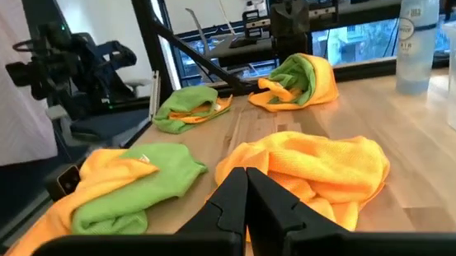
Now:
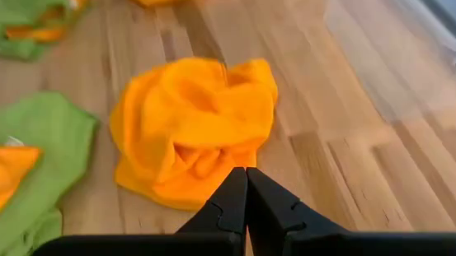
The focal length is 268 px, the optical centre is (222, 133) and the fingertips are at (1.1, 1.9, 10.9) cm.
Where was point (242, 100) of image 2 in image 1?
[346, 151]
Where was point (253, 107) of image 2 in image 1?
[357, 158]
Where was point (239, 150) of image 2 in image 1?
[338, 198]
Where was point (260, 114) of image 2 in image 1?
[365, 165]
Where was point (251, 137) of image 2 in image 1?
[352, 179]
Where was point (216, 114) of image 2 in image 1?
[315, 156]
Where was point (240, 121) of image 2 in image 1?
[341, 165]
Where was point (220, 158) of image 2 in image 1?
[314, 199]
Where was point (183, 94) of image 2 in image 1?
[284, 146]
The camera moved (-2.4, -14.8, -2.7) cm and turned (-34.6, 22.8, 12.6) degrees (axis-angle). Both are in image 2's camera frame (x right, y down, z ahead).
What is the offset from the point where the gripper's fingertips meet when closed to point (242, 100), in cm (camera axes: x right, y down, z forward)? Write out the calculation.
Match in image 1: (346, 151)
Lens distortion: small
With the camera's turn undone = (346, 151) rotated by (34.6, -22.8, -12.6) degrees = (222, -40)
Parallax in y = -40 − 100 = -140 px
Pixels from centre = -40 − 133 = -173 px
Depth = (focal length × move down − pixels from centre × move ahead) / parallax = (268 × (-14.8) − (-173) × (-2.7)) / (-140) = (-3966.4 − 467.1) / (-140) = -4433.5 / (-140) = 31.7 cm
Right of the camera = (x − centre x) × depth / focal length = (242 − 222) × 31.7 / 268 = 2.4 cm
Down from the camera = (y − centre y) × depth / focal length = (100 − 133) × 31.7 / 268 = -3.9 cm
From the fingertips = (right, down, depth) − fingertips = (2.4, -3.9, 31.7) − (1.1, 1.9, 10.9) = (1.3, -5.8, 20.8) cm
Between the fingers? no
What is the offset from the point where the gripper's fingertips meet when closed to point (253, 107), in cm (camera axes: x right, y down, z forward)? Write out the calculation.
Match in image 1: (357, 158)
Lens distortion: small
With the camera's turn undone = (357, 158) rotated by (34.6, -22.8, -12.6) degrees = (233, -32)
Parallax in y = -32 − 107 = -139 px
Pixels from centre = -32 − 133 = -165 px
Depth = (focal length × move down − pixels from centre × move ahead) / parallax = (268 × (-14.8) − (-165) × (-2.7)) / (-139) = (-3966.4 − 445.5) / (-139) = -4411.9 / (-139) = 31.7 cm
Right of the camera = (x − centre x) × depth / focal length = (253 − 222) × 31.7 / 268 = 3.7 cm
Down from the camera = (y − centre y) × depth / focal length = (107 − 133) × 31.7 / 268 = -3.1 cm
From the fingertips = (right, down, depth) − fingertips = (3.7, -3.1, 31.7) − (1.1, 1.9, 10.9) = (2.6, -5.0, 20.8) cm
Between the fingers? no
